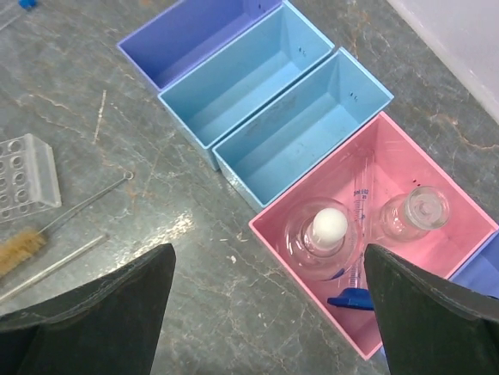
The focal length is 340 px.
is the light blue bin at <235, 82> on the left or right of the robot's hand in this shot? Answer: left
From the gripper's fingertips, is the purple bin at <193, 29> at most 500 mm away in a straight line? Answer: yes
